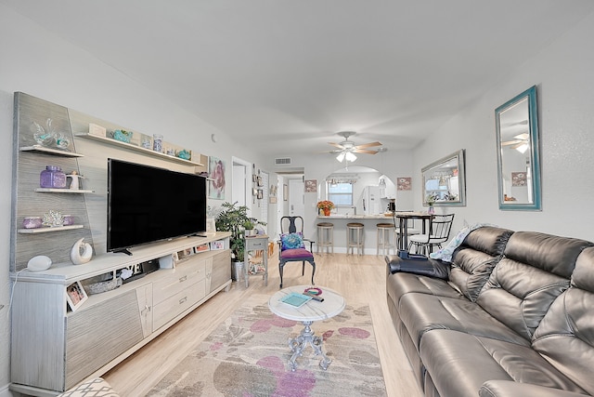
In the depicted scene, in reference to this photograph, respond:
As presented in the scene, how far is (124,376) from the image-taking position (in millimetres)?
1878

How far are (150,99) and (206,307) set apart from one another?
2483 millimetres

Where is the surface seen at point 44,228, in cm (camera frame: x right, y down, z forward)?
(-171, 20, 175)

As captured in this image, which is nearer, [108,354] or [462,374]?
[462,374]

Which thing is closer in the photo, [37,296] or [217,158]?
[37,296]

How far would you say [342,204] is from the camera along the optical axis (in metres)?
8.87

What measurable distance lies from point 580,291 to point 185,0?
279 cm

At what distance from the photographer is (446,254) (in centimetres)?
279

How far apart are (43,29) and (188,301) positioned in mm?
2557

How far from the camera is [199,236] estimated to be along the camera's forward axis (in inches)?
132

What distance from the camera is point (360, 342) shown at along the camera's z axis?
90.2 inches

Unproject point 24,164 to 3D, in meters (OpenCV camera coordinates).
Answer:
(-1.82, -0.23, 1.73)

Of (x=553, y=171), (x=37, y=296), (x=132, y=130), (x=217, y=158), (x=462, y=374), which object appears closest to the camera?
(x=462, y=374)

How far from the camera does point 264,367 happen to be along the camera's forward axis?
1.95 m

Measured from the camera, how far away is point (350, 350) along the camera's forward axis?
2168mm

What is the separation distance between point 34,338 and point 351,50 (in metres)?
3.02

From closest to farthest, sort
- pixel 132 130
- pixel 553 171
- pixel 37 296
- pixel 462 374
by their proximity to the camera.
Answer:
1. pixel 462 374
2. pixel 37 296
3. pixel 553 171
4. pixel 132 130

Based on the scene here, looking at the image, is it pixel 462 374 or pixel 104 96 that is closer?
pixel 462 374

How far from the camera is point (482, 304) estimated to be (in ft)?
6.55

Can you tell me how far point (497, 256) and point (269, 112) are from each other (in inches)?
120

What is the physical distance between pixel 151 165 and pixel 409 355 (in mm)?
2918

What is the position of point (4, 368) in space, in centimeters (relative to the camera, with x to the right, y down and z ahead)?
(-185, 107, 164)

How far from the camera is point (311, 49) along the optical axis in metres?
2.16
